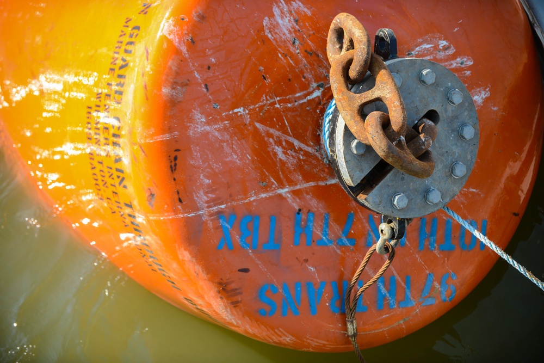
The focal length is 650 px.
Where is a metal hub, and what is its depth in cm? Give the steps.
Pixel: (446, 148)
Endpoints: (368, 207), (457, 78)
Size in the image = sqrt((457 - 368)^2 + (207 - 78)^2) = 157 px
Real size ≈ 39.0 cm
Depth = focal length * real size / size in the image = 650 * 39.0 / 157 = 161.5 cm
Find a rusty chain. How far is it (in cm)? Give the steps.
Pixel: (384, 91)
Endpoints: (332, 24), (421, 177)
Size in the image = sqrt((421 - 332)^2 + (177 - 24)^2) = 177 px
Real size ≈ 40.6 cm
Depth = focal length * real size / size in the image = 650 * 40.6 / 177 = 149.1 cm
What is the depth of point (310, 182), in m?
1.827
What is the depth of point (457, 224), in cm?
198.4
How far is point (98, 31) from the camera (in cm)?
196.0
